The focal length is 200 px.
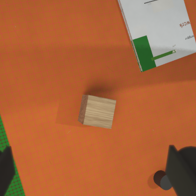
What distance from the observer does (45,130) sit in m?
0.392

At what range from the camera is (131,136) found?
44.4cm

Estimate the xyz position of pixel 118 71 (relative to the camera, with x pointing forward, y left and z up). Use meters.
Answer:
(0.433, -0.044, 0.058)

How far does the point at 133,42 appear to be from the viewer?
1.416 ft

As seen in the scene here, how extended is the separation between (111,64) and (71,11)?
5.27 inches

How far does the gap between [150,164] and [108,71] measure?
23.0 centimetres

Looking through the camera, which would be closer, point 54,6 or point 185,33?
point 54,6

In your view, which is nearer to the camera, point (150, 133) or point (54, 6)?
point (54, 6)

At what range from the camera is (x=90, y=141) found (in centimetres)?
41.8

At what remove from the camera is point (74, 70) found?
406 mm

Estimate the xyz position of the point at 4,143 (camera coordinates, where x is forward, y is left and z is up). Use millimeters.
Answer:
(1243, 586, -284)

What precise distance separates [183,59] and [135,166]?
27.2 centimetres

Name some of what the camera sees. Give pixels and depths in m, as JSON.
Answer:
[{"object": "book", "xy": [156, 23], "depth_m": 0.446}, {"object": "block", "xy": [96, 111], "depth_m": 0.364}, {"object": "cap", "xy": [162, 180], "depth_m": 0.437}]

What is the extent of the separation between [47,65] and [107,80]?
126 millimetres

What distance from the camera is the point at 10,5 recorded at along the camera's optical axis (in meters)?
0.370

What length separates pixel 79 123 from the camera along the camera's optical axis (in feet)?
1.348

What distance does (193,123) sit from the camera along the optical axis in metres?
0.489
